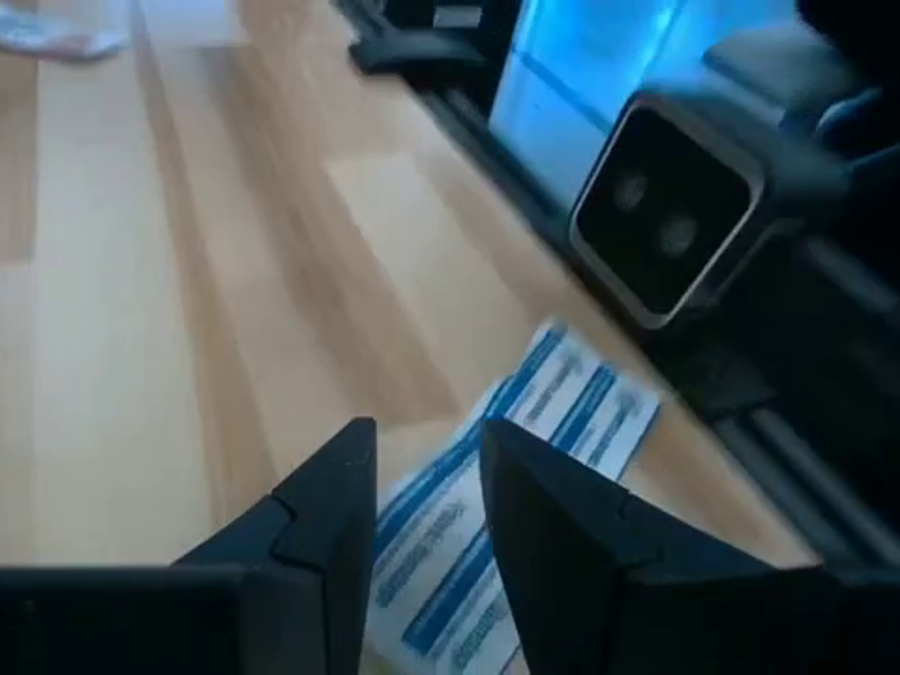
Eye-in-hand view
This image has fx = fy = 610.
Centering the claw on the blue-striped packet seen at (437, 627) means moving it 0.001 m to the right and 0.028 m down.
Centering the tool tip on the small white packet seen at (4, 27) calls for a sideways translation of 0.168 m to the left.
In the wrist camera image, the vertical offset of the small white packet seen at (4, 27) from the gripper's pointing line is 0.094 m up.
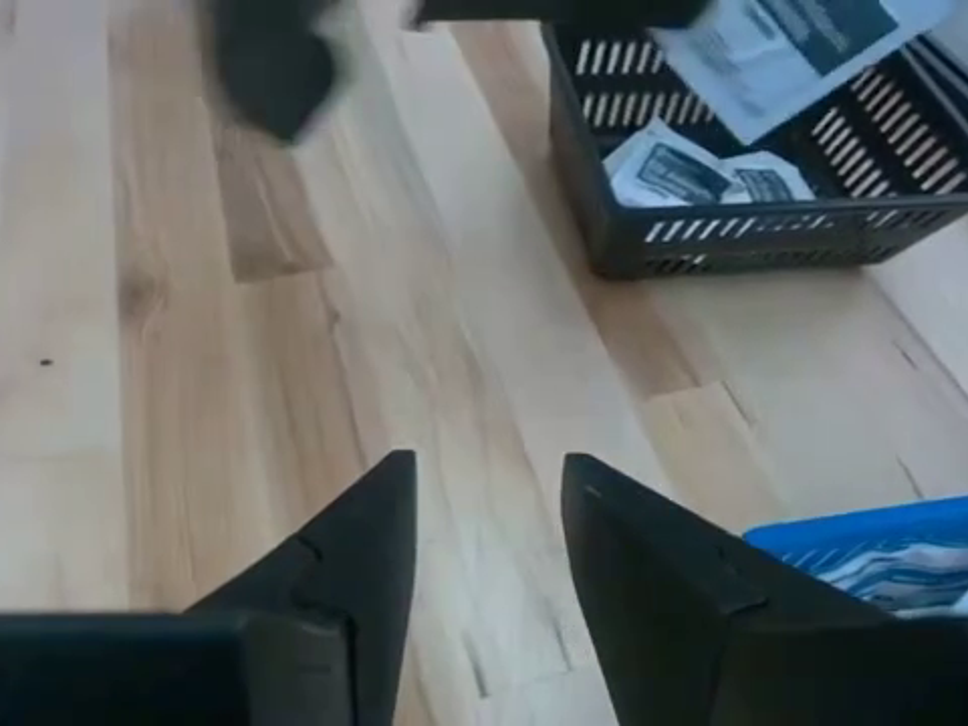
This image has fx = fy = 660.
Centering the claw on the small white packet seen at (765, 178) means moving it 0.139 m to the right and 0.031 m up.
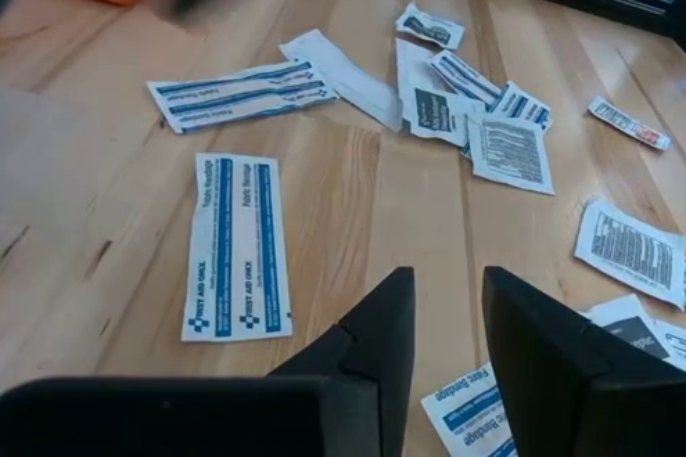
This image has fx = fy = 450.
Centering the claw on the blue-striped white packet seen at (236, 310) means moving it 0.070 m to the left and 0.029 m down.
